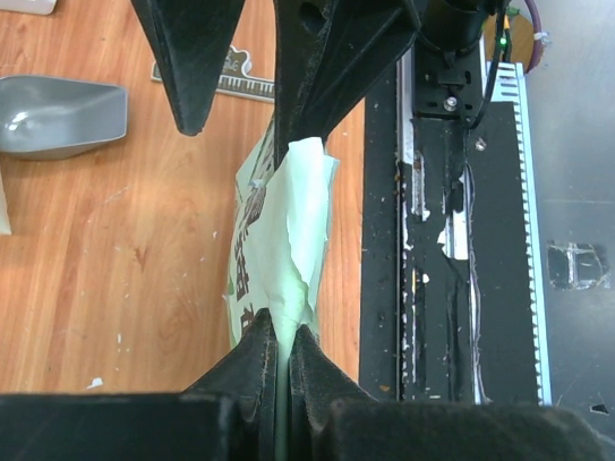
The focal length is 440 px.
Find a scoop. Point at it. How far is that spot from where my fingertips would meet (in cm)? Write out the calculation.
Where the fingertips would meet: at (283, 323), depth ≈ 14.9 cm
Scoop: at (45, 117), depth ≈ 43.4 cm
Ahead = object depth - fingertip depth = 43.4 - 14.9 = 28.5 cm
Right of the fingertips ≈ -23.7 cm
Down from the fingertips ≈ -16.8 cm
Distance = √(ahead² + right² + down²) = √(28.5² + (-23.7)² + (-16.8)²) = 40.7 cm
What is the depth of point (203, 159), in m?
0.433
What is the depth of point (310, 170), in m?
0.109
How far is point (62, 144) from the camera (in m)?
0.427
